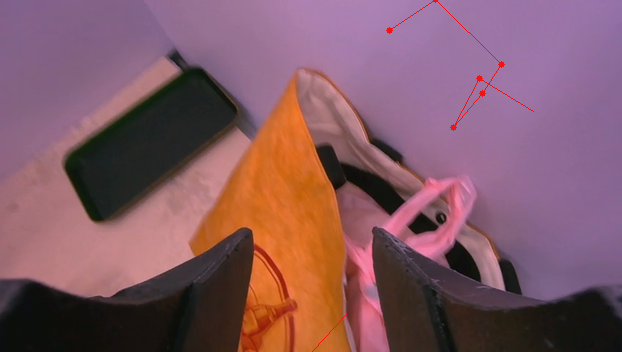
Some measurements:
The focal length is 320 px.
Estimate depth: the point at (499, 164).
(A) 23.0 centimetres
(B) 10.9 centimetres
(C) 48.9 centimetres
A
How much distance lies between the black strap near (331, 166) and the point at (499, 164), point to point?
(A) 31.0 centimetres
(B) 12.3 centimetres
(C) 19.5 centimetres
B
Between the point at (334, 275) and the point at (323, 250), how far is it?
2.0 centimetres
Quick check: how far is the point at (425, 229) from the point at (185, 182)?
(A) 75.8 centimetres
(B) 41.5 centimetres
B
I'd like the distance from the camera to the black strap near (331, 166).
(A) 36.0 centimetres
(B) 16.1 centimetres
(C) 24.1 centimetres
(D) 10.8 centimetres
C
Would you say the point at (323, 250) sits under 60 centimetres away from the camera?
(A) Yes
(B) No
A
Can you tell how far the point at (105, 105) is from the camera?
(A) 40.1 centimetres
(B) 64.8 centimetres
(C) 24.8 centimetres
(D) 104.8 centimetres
B
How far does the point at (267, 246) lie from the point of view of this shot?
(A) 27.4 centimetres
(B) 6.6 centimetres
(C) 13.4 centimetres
A
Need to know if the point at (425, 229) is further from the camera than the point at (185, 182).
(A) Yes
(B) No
B
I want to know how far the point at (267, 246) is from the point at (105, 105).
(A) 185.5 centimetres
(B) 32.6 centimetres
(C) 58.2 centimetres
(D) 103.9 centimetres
C
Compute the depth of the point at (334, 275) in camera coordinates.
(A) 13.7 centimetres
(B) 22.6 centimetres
B
